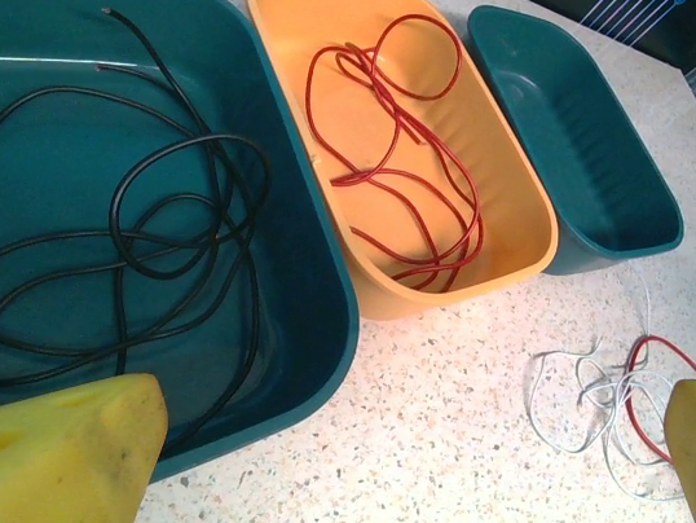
In a per-half count of items, which half's total, left or right, does the back teal tray at (62, 155) not add to?
A) right
B) left
-> A) right
Which way should the gripper drift, right or left, to steer clear of the back teal tray at (62, 155)?
A) left
B) right
-> B) right
